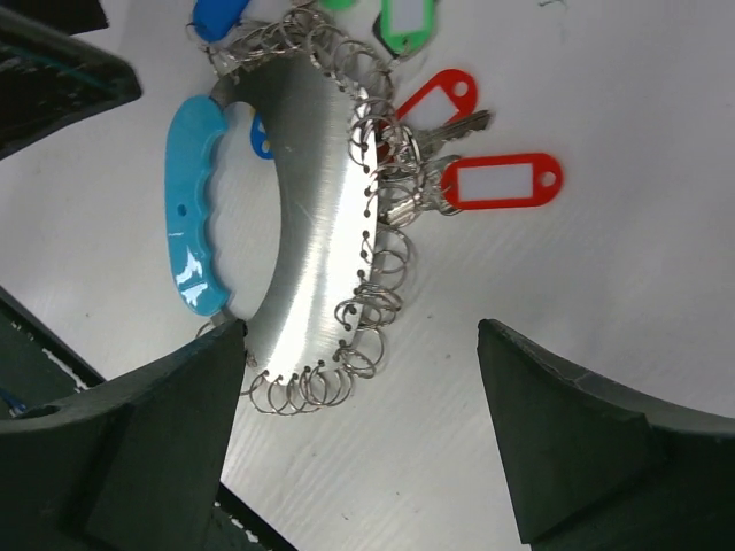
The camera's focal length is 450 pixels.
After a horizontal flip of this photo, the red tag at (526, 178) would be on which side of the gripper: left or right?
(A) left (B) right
(A) left
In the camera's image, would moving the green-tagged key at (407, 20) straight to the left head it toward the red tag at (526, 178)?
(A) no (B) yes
(A) no
